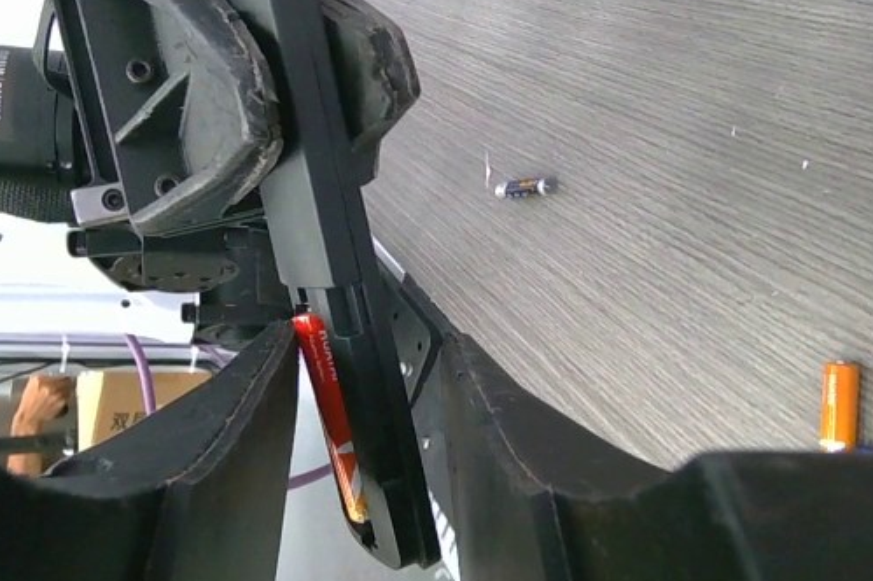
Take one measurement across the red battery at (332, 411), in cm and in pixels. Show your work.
Actual size: about 4.4 cm
Endpoints: (306, 312), (364, 527)
Size in the image = sqrt((364 - 306)^2 + (527 - 312)^2) = 223 px
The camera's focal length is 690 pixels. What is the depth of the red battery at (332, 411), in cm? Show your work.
Distance = focal length * actual size / size in the image = 690 * 4.4 / 223 = 13.6 cm
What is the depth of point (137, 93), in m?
0.17
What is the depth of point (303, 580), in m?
0.62
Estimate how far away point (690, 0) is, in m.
0.30
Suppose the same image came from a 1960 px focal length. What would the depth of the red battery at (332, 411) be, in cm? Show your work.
Distance = focal length * actual size / size in the image = 1960 * 4.4 / 223 = 38.7 cm
